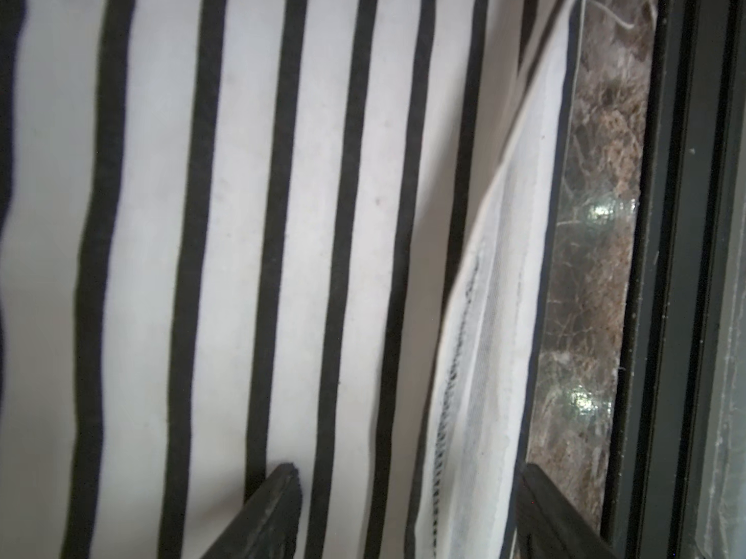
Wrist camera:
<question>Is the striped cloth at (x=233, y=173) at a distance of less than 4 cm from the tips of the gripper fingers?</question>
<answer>no</answer>
